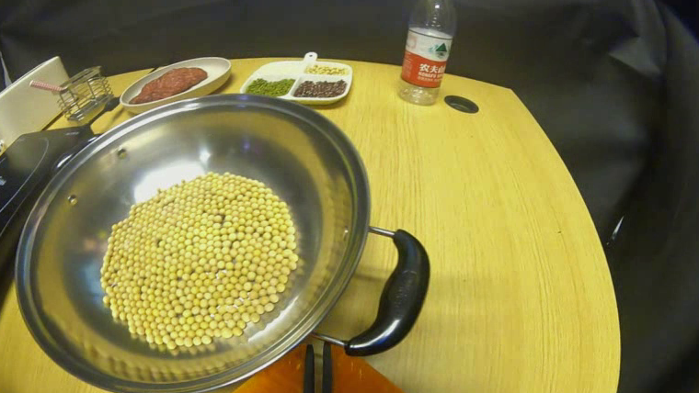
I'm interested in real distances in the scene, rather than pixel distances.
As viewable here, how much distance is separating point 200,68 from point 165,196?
1.354 feet

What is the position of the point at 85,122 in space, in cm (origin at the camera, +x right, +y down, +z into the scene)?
(-47.5, -17.8, 36.3)

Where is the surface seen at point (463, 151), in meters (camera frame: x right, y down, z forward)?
(0.138, -0.063, 0.336)

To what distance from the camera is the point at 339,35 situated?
50.0cm

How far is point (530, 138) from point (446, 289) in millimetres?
325

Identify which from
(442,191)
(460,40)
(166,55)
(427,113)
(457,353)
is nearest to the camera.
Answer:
(457,353)

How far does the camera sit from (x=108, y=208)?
0.21 m

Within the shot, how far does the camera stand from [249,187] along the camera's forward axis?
246 mm

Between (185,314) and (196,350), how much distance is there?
1.24 inches

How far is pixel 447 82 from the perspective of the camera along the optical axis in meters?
0.49

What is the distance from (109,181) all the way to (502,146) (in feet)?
1.52

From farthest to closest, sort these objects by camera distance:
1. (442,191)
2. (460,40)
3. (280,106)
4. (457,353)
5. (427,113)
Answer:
1. (460,40)
2. (427,113)
3. (442,191)
4. (280,106)
5. (457,353)

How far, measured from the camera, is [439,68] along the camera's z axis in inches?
14.32

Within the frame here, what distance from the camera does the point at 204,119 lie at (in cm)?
25.3

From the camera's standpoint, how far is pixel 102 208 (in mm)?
208

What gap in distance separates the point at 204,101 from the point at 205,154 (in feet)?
0.20

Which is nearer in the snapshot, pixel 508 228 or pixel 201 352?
pixel 201 352

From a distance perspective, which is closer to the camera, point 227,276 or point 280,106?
point 227,276

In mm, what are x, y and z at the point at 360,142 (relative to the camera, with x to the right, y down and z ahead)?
(14, -71, 337)

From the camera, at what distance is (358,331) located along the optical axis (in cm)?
17.9

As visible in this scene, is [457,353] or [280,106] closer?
[457,353]

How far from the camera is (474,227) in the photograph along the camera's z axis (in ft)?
0.83

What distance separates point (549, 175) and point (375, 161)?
9.30 inches
